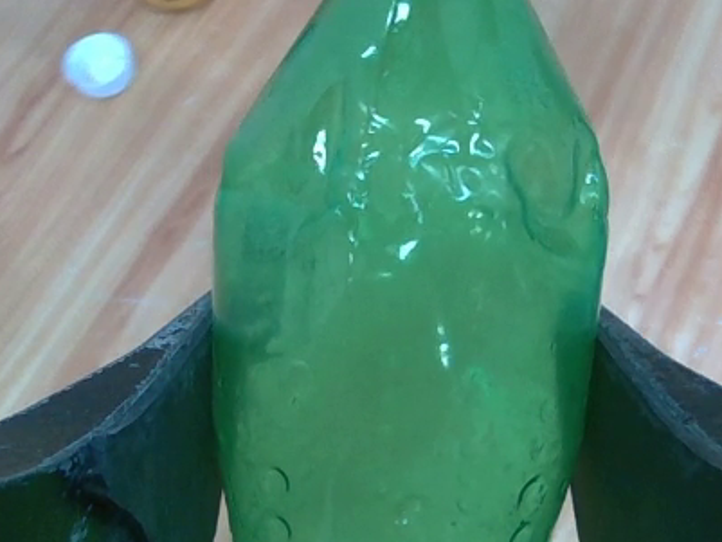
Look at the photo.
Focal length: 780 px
distance from camera to the surface at (618, 6)? Answer: 0.366 meters
Looking at this photo, what's the depth of the surface at (195, 17)? Answer: 0.387 meters
Could you figure out which of the surface at (620, 209) and the surface at (379, 415) is farther away? Answer: the surface at (620, 209)
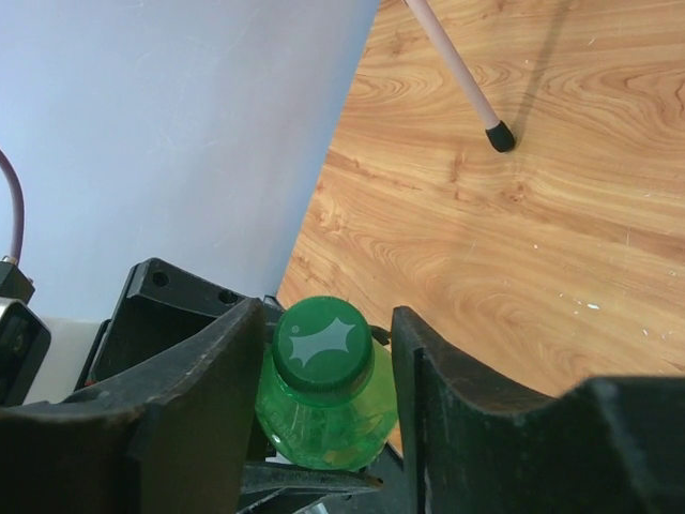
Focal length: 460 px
distance from camera to the surface at (588, 403)? Answer: 0.034 meters
Looking at this photo, what's the depth of the surface at (291, 181)? Answer: 0.769 meters
Could you figure out which of the surface at (29, 214) and the surface at (368, 347) is farther away? Answer: the surface at (29, 214)
